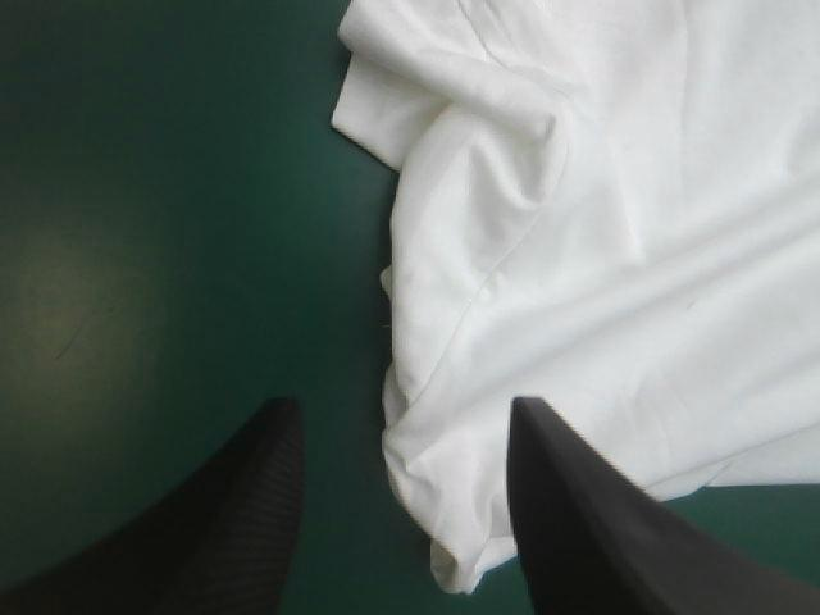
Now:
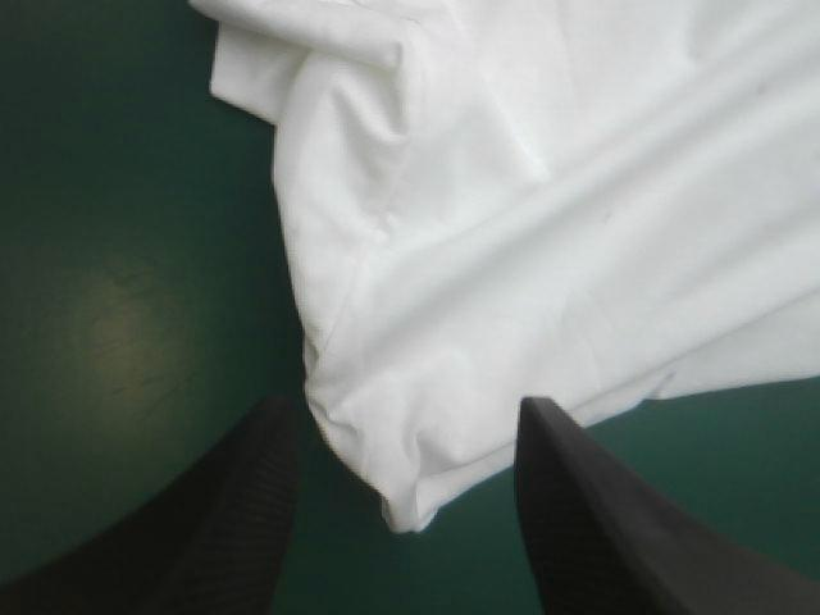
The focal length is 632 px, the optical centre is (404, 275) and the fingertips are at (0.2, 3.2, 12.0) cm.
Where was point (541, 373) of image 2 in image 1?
[613, 450]
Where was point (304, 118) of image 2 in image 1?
[436, 169]
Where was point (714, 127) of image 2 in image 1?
[801, 239]
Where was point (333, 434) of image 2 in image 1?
[407, 488]
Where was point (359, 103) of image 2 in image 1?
[497, 164]
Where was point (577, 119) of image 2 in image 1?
[679, 209]
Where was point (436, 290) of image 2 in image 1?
[527, 354]
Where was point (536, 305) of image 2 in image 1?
[614, 382]
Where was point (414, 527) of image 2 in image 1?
[467, 588]
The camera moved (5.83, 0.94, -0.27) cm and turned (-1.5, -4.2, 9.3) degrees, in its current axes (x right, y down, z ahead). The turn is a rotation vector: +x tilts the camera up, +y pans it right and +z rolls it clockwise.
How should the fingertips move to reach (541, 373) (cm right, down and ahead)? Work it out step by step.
In image 1: (613, 450)
Lens distortion: small
Corrected for the turn = (613, 450) rotated by (1.5, 4.2, -9.3) degrees = (689, 397)
Disparity in x = 689 - 541 = 148 px
Pixels from centre = 689 - 404 = 285 px
Depth = (focal length * move right - pixels from centre * move ahead) / disparity = (632 * 5.83 - 285 * (-0.27)) / 148 = (3684.56 - (-76.95)) / 148 = 3761.51 / 148 = 25.4 cm
Right of the camera = (x - centre x) * depth / focal length = (541 - 404) * 25.4 / 632 = 5.5 cm
Down from the camera = (y - centre y) * depth / focal length = (373 - 275) * 25.4 / 632 = 3.9 cm
From the fingertips = (right, down, depth) - fingertips = (5.5, 3.9, 25.4) - (0.2, 3.2, 12.0) = (5.3, 0.7, 13.4) cm
Between the fingers? no
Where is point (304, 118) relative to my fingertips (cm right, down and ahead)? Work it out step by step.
In image 1: (436, 169)
Lens distortion: small
Corrected for the turn = (436, 169) rotated by (1.5, 4.2, -9.3) degrees = (464, 144)
Disparity in x = 464 - 304 = 160 px
Pixels from centre = 464 - 404 = 60 px
Depth = (focal length * move right - pixels from centre * move ahead) / disparity = (632 * 5.83 - 60 * (-0.27)) / 160 = (3684.56 - (-16.2)) / 160 = 3700.76 / 160 = 23.1 cm
Right of the camera = (x - centre x) * depth / focal length = (304 - 404) * 23.1 / 632 = -3.7 cm
Down from the camera = (y - centre y) * depth / focal length = (118 - 275) * 23.1 / 632 = -5.7 cm
From the fingertips = (right, down, depth) - fingertips = (-3.7, -5.7, 23.1) - (0.2, 3.2, 12.0) = (-3.9, -8.9, 11.1) cm
Between the fingers? no
